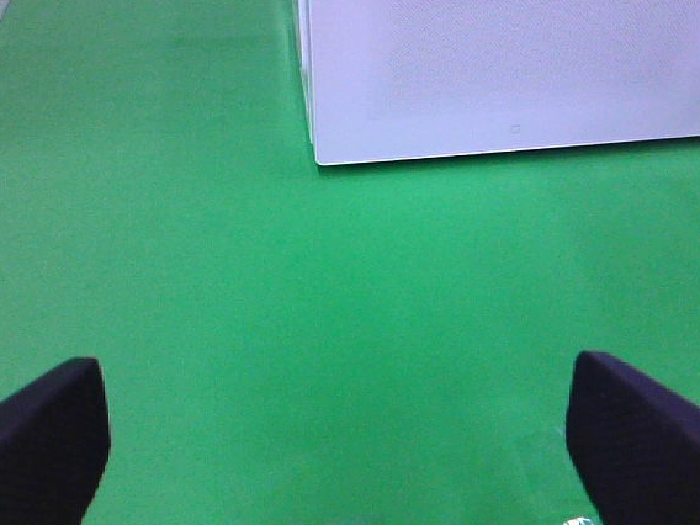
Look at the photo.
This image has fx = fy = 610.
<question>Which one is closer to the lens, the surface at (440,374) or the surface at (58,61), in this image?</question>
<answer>surface at (440,374)</answer>
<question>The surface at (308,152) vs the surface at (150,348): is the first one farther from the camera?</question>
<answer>yes</answer>
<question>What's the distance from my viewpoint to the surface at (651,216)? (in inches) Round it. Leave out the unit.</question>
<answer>20</answer>
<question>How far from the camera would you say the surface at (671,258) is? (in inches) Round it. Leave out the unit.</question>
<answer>19</answer>
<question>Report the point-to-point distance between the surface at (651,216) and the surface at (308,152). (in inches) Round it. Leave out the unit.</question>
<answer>12</answer>
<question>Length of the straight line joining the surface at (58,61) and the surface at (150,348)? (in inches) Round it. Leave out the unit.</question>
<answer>16</answer>
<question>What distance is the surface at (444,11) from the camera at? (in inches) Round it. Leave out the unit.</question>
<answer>17</answer>
